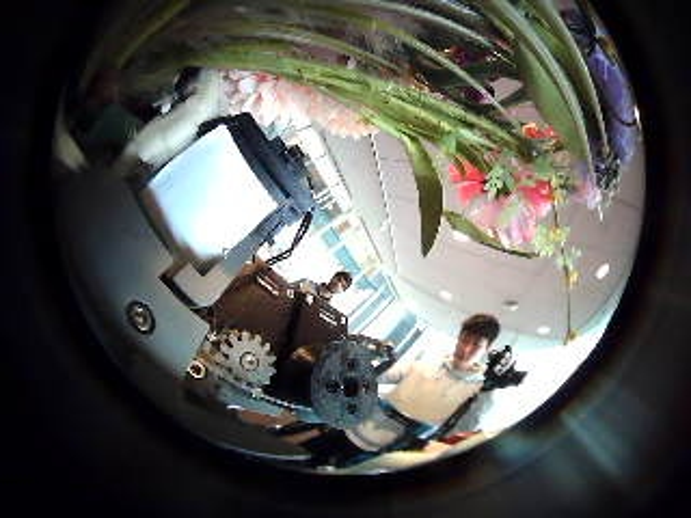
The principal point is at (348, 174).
Query: How far is the spot at (484, 264) from where the picture was taken, in cm? Round it. Digits only.
Result: 136
